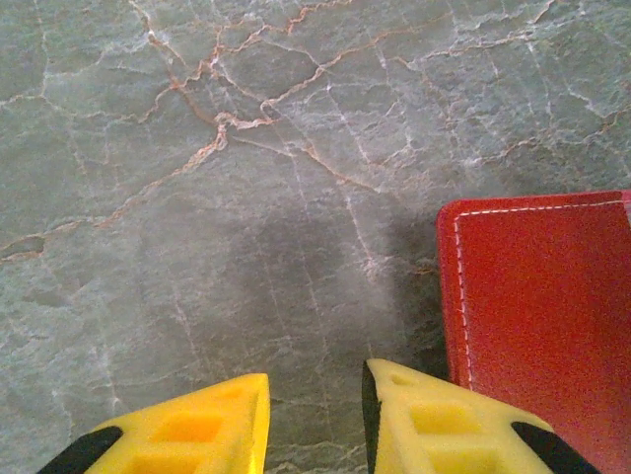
point <43, 245> z-depth (meters) ... 0.097
depth at point <564, 298> (meters) ... 0.096
true distance point <18, 52> to point <586, 241> (meters) ... 0.151
point <199, 324> depth from viewpoint (meters) ... 0.099
distance camera to point <586, 241> (meters) ... 0.096
depth of point <542, 146> (meters) ... 0.107
point <53, 200> depth value (meters) ... 0.098
